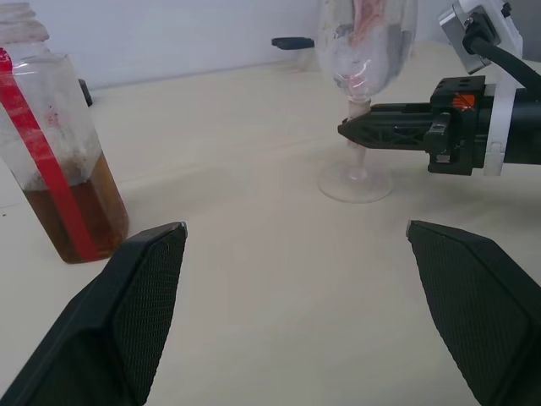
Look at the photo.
Input: Camera distance of the drink near (74,212)?
Output: 21.7 cm
Input: How far does the camera sit from the point at (448,98)?
Output: 21.7 cm
Input: For the log: distance between the point at (434,299) and the drink near (74,212)?
Output: 21.6 cm
Input: How far is the point at (74,188) away from the point at (343,222)?
Output: 18.9 cm
Input: Tell me which of the point at (74,188) and the point at (343,222) sits nearer to the lens.
Output: the point at (74,188)
